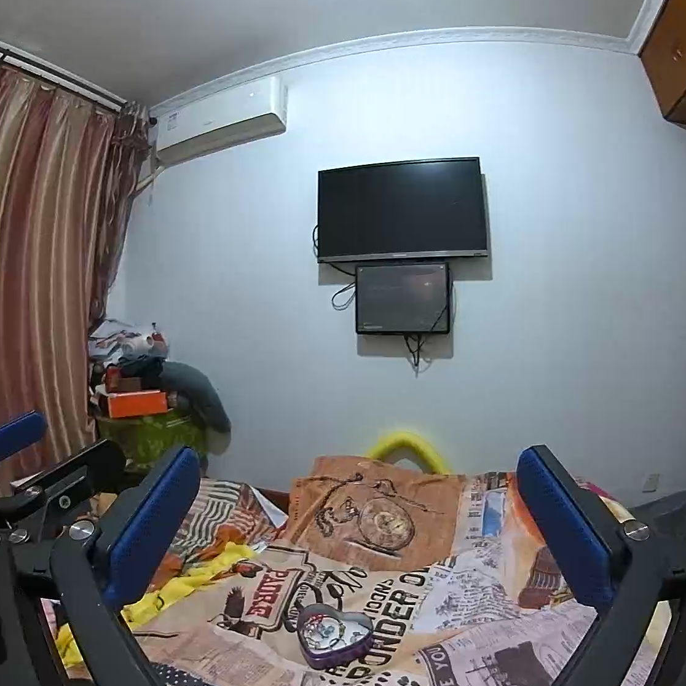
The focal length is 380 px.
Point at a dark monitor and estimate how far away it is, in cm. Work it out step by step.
Position in the image: (399, 299)
Opposite edges: (355, 300), (450, 297)
Span in the image = sqrt((450 - 355)^2 + (300 - 297)^2) = 95 px
Actual span ≈ 39.8 cm
Depth = focal length * actual span / span in the image = 380 * 39.8 / 95 = 159.2 cm
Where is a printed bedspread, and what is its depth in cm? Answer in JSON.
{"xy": [453, 573], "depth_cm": 53.4}
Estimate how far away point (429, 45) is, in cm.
152.1
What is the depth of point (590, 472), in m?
1.405
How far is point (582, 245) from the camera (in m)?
1.392
